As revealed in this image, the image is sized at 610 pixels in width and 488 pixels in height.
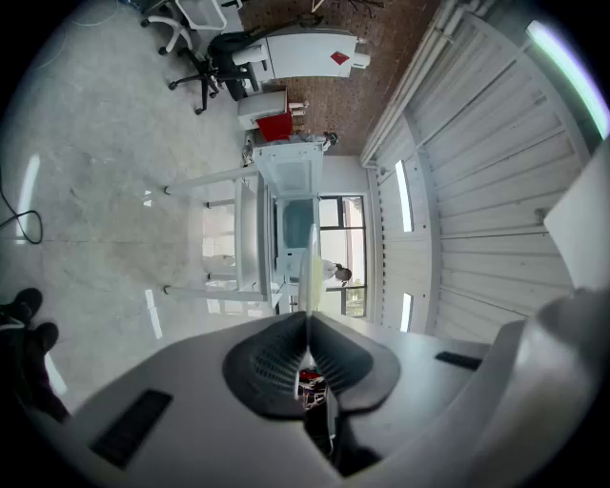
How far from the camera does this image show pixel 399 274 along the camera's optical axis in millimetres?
2542

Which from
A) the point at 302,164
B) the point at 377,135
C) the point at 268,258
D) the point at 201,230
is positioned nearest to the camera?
the point at 302,164

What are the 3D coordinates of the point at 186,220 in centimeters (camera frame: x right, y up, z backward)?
(-89.0, 16.0, -88.1)

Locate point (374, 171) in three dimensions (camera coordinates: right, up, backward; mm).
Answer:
(1721, 1805, -3228)

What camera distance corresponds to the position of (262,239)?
63.0cm

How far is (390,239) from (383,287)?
1.210 metres

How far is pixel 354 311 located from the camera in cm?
350.7

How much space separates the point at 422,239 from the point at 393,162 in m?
1.654

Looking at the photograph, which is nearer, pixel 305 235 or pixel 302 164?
pixel 302 164

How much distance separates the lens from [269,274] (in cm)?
62.4

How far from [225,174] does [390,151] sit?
3.177 meters

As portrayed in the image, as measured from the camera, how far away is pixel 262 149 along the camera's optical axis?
39.2 centimetres

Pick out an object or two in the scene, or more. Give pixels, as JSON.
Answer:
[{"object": "plate", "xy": [310, 272]}]

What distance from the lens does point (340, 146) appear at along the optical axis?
2.962 metres

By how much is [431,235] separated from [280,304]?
9.783 ft

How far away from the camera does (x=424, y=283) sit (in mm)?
1826

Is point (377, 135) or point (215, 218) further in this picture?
point (377, 135)

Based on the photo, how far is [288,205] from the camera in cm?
73.0
